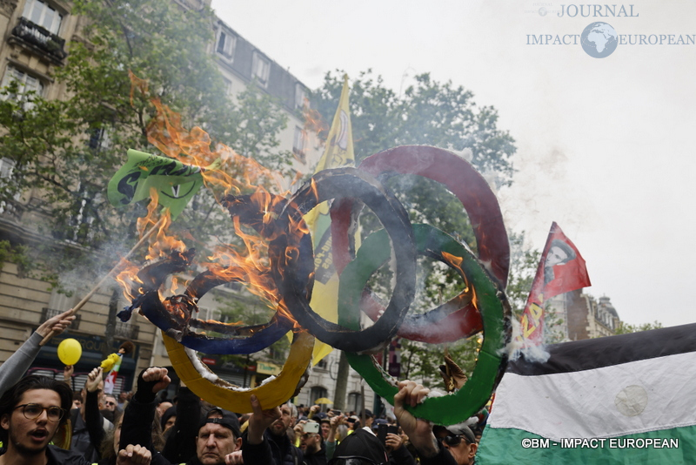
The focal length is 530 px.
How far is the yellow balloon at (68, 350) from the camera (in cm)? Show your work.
Endpoints: (69, 338), (69, 365)
Physical size ~ 33.4 cm
Apparent size = 365 - 338 = 27 px
Distance from the camera = focal length * physical size / apparent size = 530 * 33.4 / 27 = 655.6 cm
